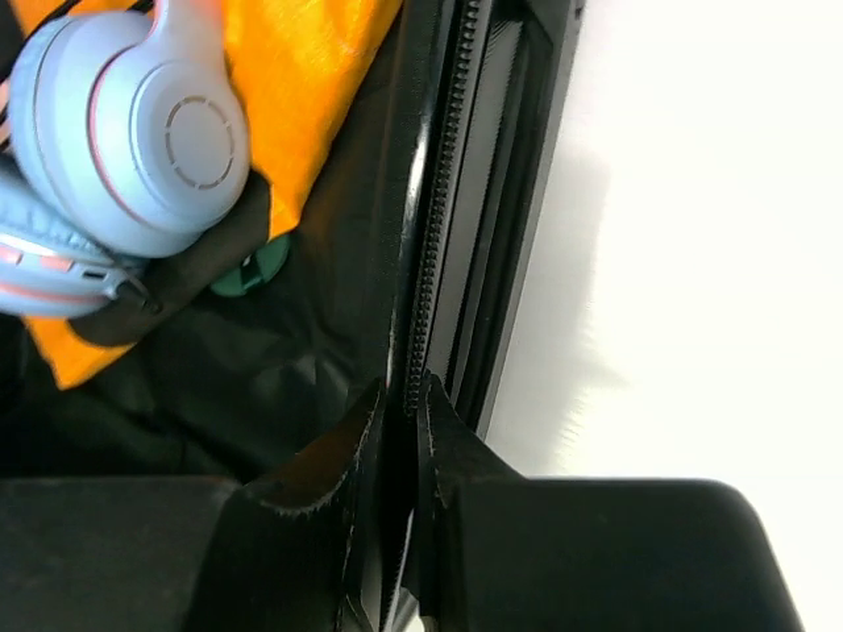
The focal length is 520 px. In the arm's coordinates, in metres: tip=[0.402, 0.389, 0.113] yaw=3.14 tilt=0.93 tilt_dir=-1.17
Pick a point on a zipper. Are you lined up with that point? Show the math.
Zipper: at (466, 32)
Where the gripper would land if it went straight down: (504, 356)
Offset right in the image ≈ 0.031 m (measured in the arm's xy plane; from this camera angle, the point appears left of the landing spot)
Offset up in the image ≈ 0.082 m
Image right, in the arm's axes = (cos(yaw), sin(yaw)) = (cos(3.14), sin(3.14)) = (-1.000, 0.002)
Image up, in the arm's axes = (-sin(yaw), cos(yaw)) = (-0.002, -1.000)
Move = offset right × image right + offset up × image up = 0.031 × (-1.000, 0.002) + 0.082 × (-0.002, -1.000) = (-0.031, -0.082) m
Goal = tip + move = (0.402, 0.389) + (-0.031, -0.082) = (0.371, 0.307) m
Distance to move = √((-0.031)² + (-0.082)²) = 0.088 m
Lined up (within 0.02 m)? 0.088 ≥ 0.02, so no
